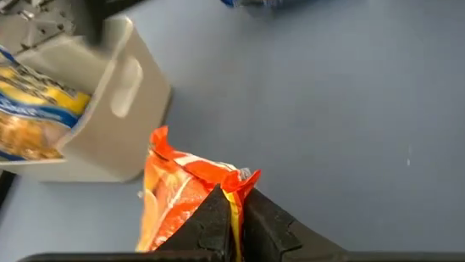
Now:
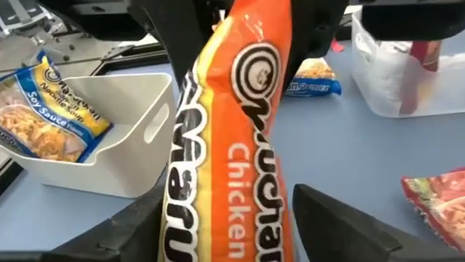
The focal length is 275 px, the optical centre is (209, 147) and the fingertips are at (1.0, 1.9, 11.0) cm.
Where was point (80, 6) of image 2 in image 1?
out of view
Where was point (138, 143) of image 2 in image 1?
[108, 120]
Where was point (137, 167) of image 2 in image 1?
[119, 147]
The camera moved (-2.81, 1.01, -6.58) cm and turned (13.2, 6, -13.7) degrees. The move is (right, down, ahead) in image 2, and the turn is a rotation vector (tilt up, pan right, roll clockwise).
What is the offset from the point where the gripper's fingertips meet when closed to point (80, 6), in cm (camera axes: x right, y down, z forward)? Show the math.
In image 1: out of view, so can't triangulate
Depth by eye ≈ 13.4 cm
Right of the camera ≈ -6.4 cm
Down from the camera ≈ -7.0 cm
From the fingertips = (right, down, depth) - fingertips = (-6.4, -7.0, 13.4) - (1.0, 1.9, 11.0) = (-7.4, -8.9, 2.4) cm
If I closed now, would that point be between the fingertips? no
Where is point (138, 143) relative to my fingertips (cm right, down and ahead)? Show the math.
In image 1: (108, 120)
Lens distortion: small
Corrected for the turn = (108, 120) rotated by (-13.2, -6, 13.7) degrees = (77, 156)
Parallax in x = 77 - 138 = -61 px
Pixels from centre = 77 - 209 = -132 px
Depth = (focal length · move right - pixels from centre · move ahead) / parallax = (275 · (-2.81) - (-132) · (-6.58)) / (-61) = (-772.75 - 868.56) / (-61) = -1641.31 / (-61) = 26.9 cm
Right of the camera = (x - centre x) · depth / focal length = (138 - 209) · 26.9 / 275 = -6.9 cm
Down from the camera = (y - centre y) · depth / focal length = (143 - 147) · 26.9 / 275 = -0.4 cm
From the fingertips = (right, down, depth) - fingertips = (-6.9, -0.4, 26.9) - (1.0, 1.9, 11.0) = (-7.9, -2.3, 15.9) cm
If I closed now, would that point be between the fingertips? no
